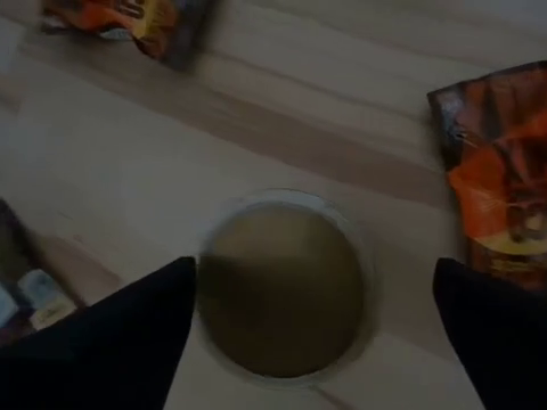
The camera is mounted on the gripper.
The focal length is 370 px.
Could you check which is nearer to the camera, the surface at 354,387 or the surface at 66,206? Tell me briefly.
It's the surface at 354,387.
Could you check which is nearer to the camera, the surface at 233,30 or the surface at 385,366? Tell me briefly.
It's the surface at 385,366.
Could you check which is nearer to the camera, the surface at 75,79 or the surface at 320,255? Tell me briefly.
It's the surface at 320,255.
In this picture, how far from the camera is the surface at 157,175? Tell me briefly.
Approximately 24.8 cm.
